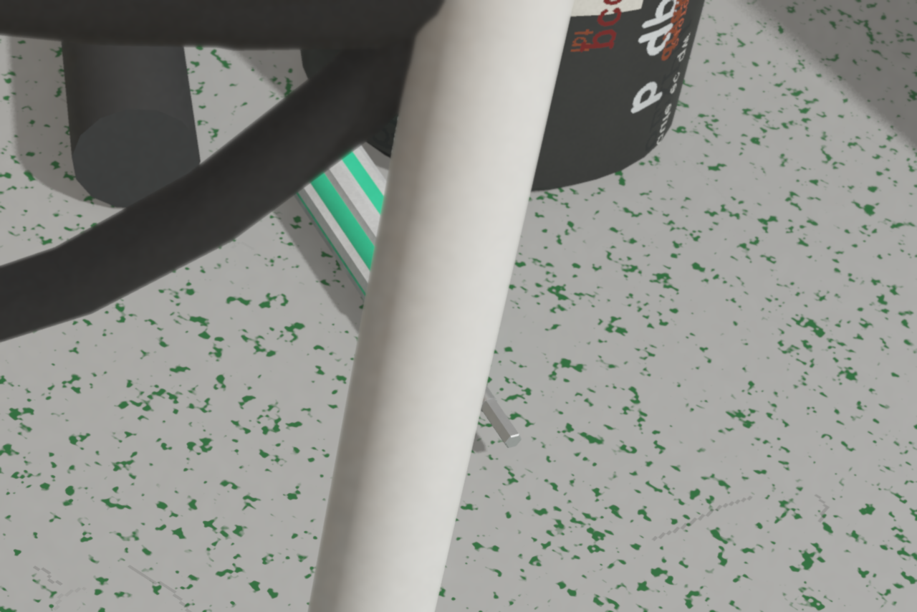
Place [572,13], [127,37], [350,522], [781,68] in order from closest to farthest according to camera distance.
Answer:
[127,37] → [350,522] → [572,13] → [781,68]

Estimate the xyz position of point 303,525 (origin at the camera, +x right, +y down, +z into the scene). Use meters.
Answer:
(-0.027, 0.039, 0.485)

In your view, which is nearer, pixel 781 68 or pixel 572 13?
pixel 572 13

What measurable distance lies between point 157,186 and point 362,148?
4.1 centimetres

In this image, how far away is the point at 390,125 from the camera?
1.820ft

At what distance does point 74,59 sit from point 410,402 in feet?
1.025

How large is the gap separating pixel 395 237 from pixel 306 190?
304 millimetres

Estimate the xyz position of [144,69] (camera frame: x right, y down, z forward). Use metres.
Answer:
(-0.061, -0.046, 0.535)

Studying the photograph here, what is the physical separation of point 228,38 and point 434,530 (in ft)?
0.176

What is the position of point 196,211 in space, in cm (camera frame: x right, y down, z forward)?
(-2.4, -0.9, 24.7)

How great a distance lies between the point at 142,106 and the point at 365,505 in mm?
282

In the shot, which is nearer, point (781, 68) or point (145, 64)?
point (145, 64)

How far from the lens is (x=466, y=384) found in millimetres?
246

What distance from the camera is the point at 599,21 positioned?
534 mm

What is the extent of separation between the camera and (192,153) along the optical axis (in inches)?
21.04

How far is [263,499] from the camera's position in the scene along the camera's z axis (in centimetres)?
48.8

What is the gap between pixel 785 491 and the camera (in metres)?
0.511

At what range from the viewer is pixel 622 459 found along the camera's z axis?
511 millimetres

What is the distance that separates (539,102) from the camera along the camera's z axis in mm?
226

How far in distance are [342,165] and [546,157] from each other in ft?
0.144

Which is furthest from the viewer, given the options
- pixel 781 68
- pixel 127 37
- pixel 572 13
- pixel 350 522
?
pixel 781 68

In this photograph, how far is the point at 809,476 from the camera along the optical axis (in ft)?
1.691
